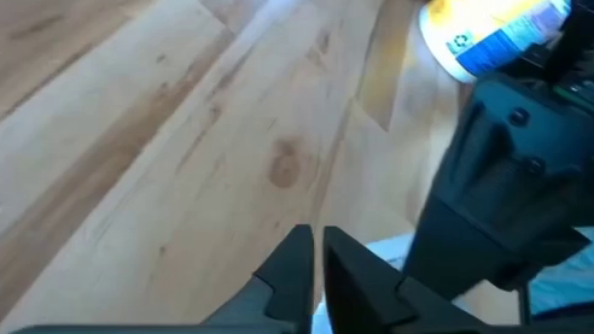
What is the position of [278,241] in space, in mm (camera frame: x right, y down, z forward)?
(-10, 38, 199)

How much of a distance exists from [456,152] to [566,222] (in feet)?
0.128

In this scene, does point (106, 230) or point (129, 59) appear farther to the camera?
point (129, 59)

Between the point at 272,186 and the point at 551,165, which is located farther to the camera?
the point at 272,186

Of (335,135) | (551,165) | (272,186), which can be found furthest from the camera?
(335,135)

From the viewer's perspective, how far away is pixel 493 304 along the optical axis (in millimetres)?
313

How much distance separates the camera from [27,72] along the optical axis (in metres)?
0.152

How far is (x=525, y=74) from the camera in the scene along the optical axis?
13.9cm

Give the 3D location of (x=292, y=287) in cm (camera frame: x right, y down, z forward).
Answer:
(-0.1, 2.1, 6.8)

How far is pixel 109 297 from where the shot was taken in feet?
0.455

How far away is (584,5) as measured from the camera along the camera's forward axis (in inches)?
4.61

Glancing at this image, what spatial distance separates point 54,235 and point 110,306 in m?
0.032

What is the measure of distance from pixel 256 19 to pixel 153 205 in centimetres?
15.4

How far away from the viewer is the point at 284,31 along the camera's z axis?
0.277 meters

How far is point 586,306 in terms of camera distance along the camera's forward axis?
183.8 centimetres

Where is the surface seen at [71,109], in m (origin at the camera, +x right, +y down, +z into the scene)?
(-0.092, -0.024, 0.158)

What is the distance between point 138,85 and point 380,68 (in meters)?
0.231

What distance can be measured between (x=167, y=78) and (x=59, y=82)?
5.0cm

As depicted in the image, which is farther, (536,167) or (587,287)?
(587,287)

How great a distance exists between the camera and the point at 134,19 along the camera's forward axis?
0.197 metres

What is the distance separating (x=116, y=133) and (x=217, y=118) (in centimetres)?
5.5

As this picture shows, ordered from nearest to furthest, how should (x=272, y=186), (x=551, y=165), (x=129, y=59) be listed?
1. (x=551, y=165)
2. (x=129, y=59)
3. (x=272, y=186)

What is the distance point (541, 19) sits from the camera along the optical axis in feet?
1.270
